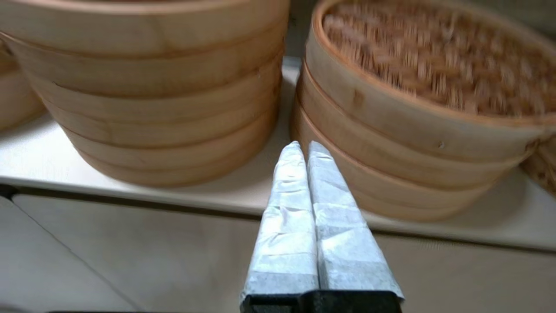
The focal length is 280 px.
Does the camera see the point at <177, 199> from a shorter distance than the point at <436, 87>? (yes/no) No.
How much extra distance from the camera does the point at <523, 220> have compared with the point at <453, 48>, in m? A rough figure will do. 0.05m.
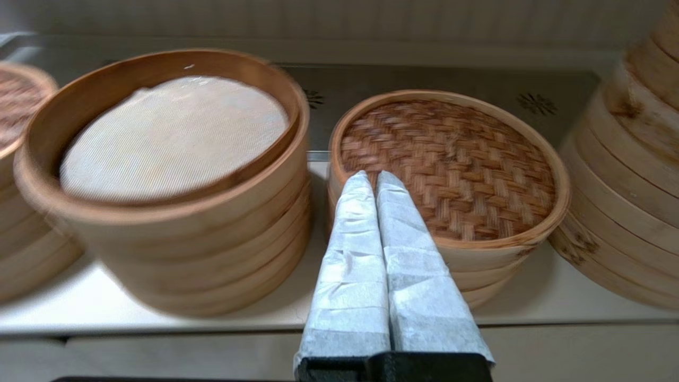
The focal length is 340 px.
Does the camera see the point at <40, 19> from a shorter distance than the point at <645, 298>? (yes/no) No.
